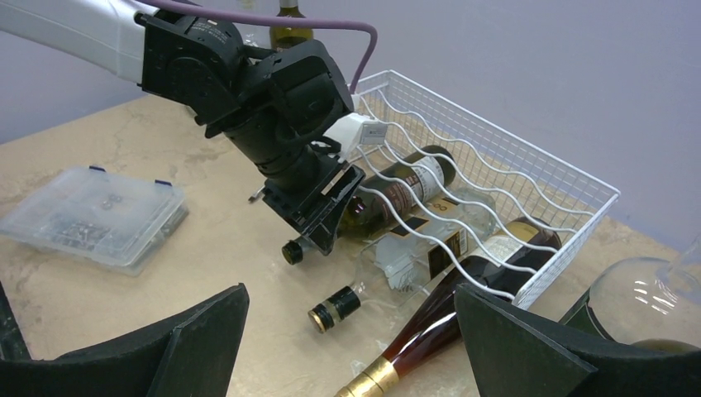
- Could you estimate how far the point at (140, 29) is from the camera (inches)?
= 9.9
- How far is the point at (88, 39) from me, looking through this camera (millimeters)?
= 255
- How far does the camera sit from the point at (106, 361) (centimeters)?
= 6.3
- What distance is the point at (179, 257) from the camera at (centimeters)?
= 49.4
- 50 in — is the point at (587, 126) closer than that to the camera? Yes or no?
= Yes
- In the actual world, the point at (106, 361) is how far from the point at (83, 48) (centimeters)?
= 28.6
